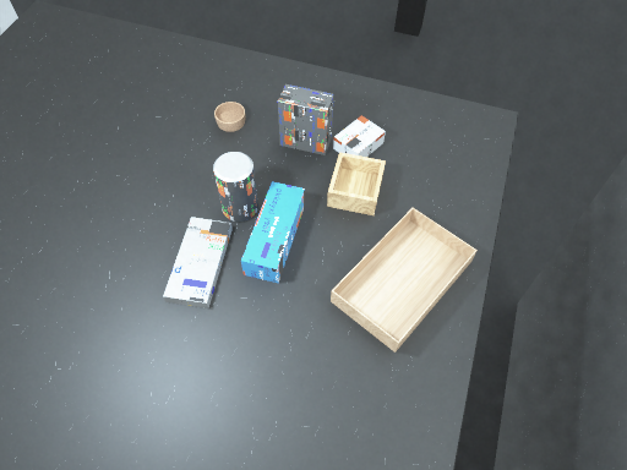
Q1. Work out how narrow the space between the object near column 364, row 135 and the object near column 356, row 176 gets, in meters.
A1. 0.013

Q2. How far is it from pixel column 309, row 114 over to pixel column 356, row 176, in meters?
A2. 0.148

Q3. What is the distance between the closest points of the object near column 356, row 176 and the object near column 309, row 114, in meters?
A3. 0.038

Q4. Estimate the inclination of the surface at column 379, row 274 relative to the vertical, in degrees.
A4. 90

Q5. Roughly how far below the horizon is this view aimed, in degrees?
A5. 57

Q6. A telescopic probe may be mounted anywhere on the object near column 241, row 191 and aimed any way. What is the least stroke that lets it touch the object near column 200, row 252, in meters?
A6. 0.015

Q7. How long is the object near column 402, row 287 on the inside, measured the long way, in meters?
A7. 0.217

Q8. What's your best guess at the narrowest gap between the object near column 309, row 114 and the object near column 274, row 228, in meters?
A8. 0.126

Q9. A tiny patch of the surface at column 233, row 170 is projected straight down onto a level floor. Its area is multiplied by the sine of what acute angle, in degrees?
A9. 90

